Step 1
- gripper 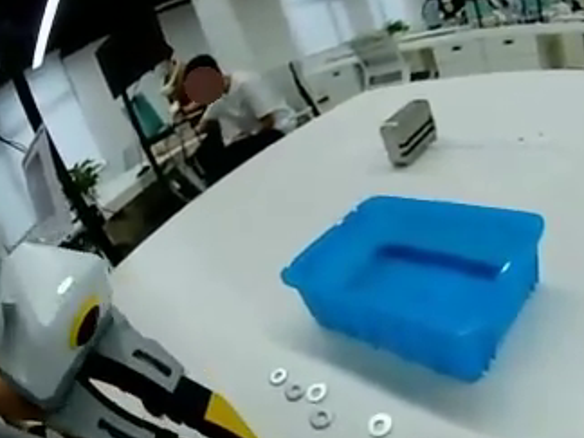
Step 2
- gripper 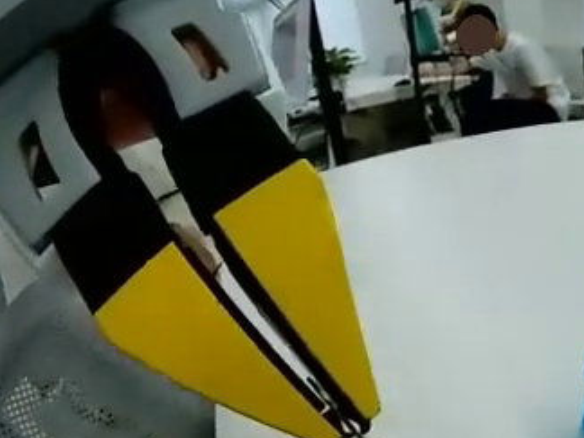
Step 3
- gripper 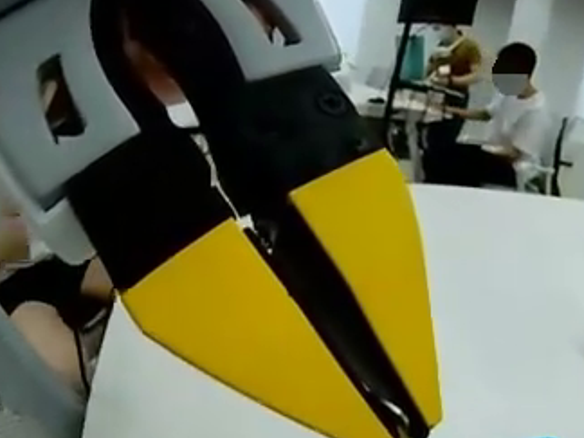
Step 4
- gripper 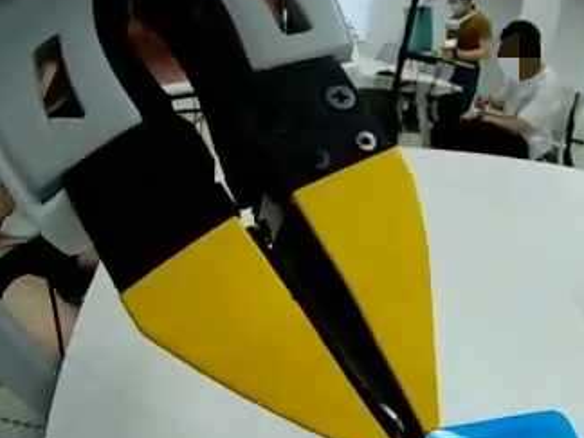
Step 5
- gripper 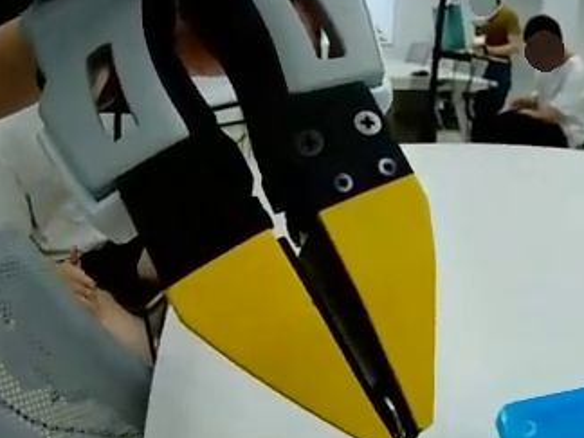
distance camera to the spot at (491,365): 9 inches
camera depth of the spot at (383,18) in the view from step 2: 158 inches
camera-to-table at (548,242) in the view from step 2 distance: 12 inches
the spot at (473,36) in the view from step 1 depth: 88 inches
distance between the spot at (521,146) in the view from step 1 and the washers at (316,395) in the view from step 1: 16 inches
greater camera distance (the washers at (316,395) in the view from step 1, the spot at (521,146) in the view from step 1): The spot at (521,146) in the view from step 1
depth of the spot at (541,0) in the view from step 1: 138 inches
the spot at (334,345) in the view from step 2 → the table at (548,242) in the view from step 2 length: 13 inches
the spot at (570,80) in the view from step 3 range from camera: 116 inches
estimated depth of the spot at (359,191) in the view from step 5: 3 inches
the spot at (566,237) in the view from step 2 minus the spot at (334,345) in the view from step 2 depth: 9 inches
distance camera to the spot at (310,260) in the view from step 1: 12 inches
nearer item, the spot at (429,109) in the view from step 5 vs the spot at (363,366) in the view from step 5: The spot at (363,366) in the view from step 5
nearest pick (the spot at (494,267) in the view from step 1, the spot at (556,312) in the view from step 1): The spot at (556,312) in the view from step 1
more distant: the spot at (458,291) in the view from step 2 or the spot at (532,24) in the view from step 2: The spot at (532,24) in the view from step 2
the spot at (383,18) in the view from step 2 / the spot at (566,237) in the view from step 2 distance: 177 inches
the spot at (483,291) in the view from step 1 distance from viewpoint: 10 inches
